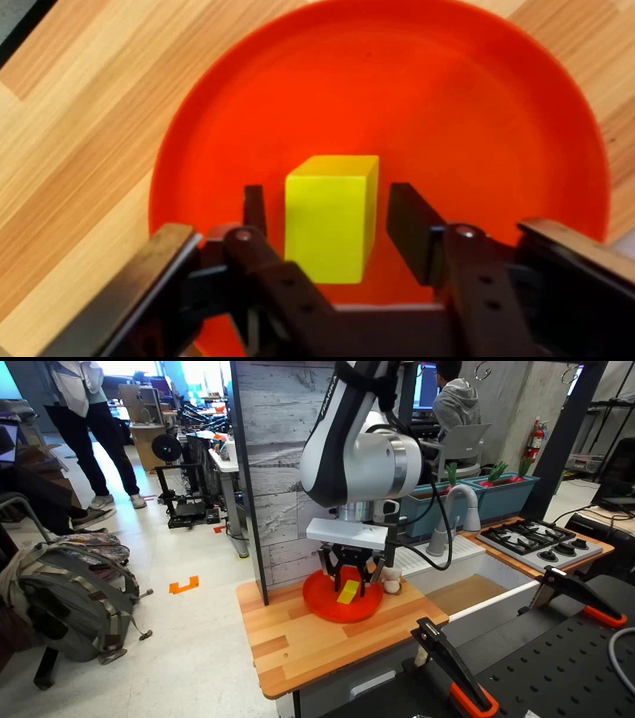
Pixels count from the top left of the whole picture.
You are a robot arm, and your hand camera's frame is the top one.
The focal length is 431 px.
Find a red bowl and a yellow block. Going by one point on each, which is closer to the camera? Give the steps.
Red bowl: pixel (400, 80), depth ≈ 18.0 cm
Yellow block: pixel (325, 227), depth ≈ 15.3 cm
Compare the depths: 15.3 < 18.0
Answer: yellow block
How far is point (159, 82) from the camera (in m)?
0.188
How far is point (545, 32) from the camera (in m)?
0.179
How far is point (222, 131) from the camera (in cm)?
18.8
